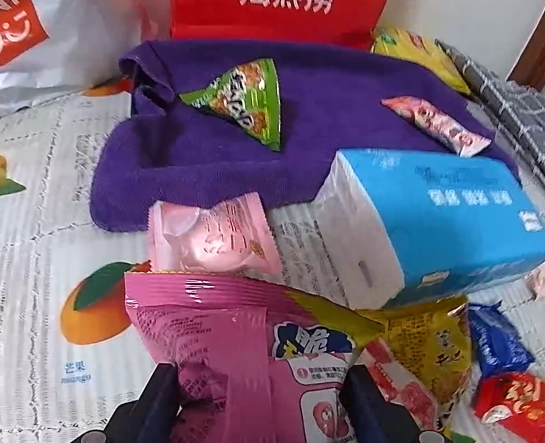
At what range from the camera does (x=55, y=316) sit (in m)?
0.16

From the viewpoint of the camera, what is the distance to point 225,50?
1.091ft

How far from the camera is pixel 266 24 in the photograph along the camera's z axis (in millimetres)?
331

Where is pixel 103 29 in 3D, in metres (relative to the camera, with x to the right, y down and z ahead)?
(-0.151, -0.186, 0.264)

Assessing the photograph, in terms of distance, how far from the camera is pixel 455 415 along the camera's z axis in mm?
159

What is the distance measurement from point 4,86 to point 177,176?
236mm

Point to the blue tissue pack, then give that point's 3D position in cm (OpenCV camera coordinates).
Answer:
[433,223], at (8.2, -0.1, 16.6)

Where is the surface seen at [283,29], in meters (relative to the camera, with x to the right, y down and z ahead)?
(0.013, -0.209, 0.338)

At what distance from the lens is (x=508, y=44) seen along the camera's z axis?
51.9cm

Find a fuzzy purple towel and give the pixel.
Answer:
(211, 160)

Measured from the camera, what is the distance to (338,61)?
36.8cm

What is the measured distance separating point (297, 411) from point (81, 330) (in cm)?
12.9

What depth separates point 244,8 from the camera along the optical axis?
312mm

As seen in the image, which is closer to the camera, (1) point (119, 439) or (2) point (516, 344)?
(1) point (119, 439)

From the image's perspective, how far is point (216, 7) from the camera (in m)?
0.30

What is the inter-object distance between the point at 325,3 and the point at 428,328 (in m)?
0.33

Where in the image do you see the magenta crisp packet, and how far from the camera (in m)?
(262, 371), 0.097 m

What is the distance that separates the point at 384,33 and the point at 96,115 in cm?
35.9

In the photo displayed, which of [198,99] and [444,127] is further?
[444,127]

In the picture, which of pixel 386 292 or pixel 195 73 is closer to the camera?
pixel 386 292
